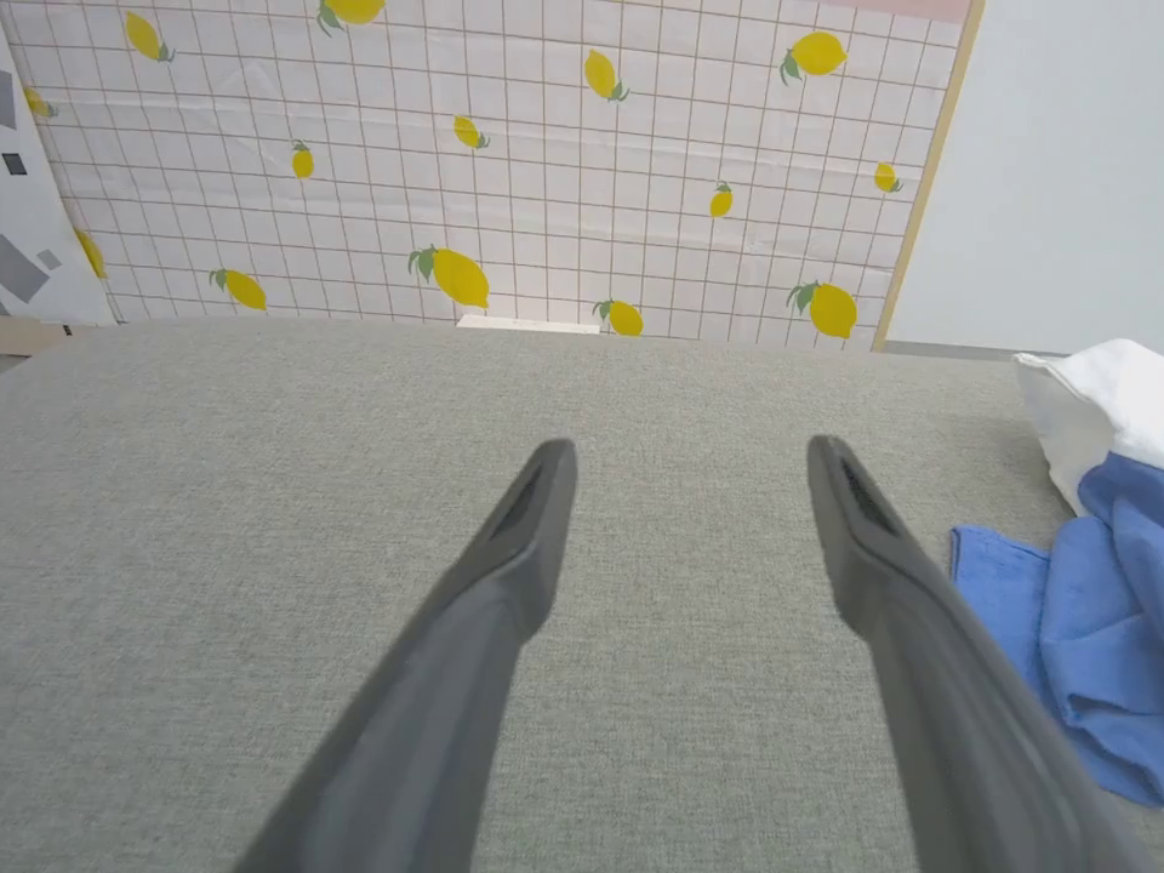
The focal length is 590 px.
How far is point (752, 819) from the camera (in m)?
0.170
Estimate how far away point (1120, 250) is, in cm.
108.5
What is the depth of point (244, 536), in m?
0.238
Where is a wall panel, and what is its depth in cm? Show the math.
Pixel: (444, 182)
Opposite edges: (53, 175), (931, 175)
Span in pixels = 931 - 53 = 878 px
Real span ≈ 126.3 cm
Depth = focal length * real span / span in pixels = 590 * 126.3 / 878 = 84.9 cm
